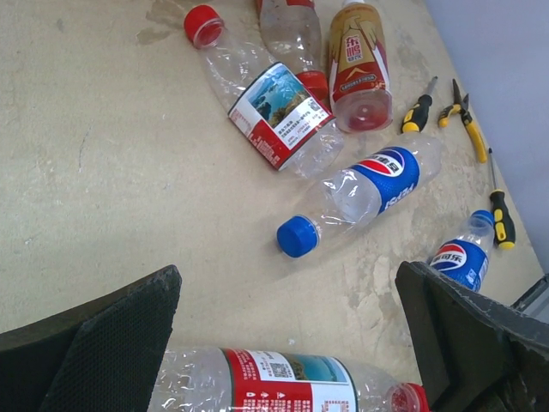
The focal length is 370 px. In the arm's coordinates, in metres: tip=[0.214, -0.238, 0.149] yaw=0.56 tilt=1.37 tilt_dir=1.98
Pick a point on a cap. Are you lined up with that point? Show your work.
Cap: at (298, 238)
Going straight down, the gripper lands at: (181, 320)
Offset right in the image: about 0.067 m
Offset up in the image: about 0.064 m
Image right, in the arm's axes = (cos(yaw), sin(yaw)) = (cos(0.56), sin(0.56)) = (0.847, 0.531)
Image up, in the arm's axes = (-sin(yaw), cos(yaw)) = (-0.531, 0.847)
Move = offset right * image right + offset up * image up = 0.067 * (0.847, 0.531) + 0.064 * (-0.531, 0.847) = (0.023, 0.090) m
New position = tip + move = (0.214, -0.238) + (0.023, 0.090) = (0.237, -0.148) m
Distance to move = sqrt(0.023^2 + 0.090^2) = 0.093 m
Lined up (within 0.02 m)? 0.093 >= 0.02, so no
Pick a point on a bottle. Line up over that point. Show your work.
Bottle: at (278, 115)
Going straight down, the gripper lands at: (181, 320)
Offset right in the image: about 0.036 m
Offset up in the image: about 0.159 m
Image right, in the arm's axes = (cos(yaw), sin(yaw)) = (cos(0.56), sin(0.56)) = (0.847, 0.531)
Image up, in the arm's axes = (-sin(yaw), cos(yaw)) = (-0.531, 0.847)
Move = offset right * image right + offset up * image up = 0.036 * (0.847, 0.531) + 0.159 * (-0.531, 0.847) = (-0.054, 0.154) m
New position = tip + move = (0.214, -0.238) + (-0.054, 0.154) = (0.160, -0.084) m
Distance to move = sqrt((-0.054)^2 + 0.154^2) = 0.163 m
Lined up already (within 0.02 m)? 0.163 >= 0.02, so no
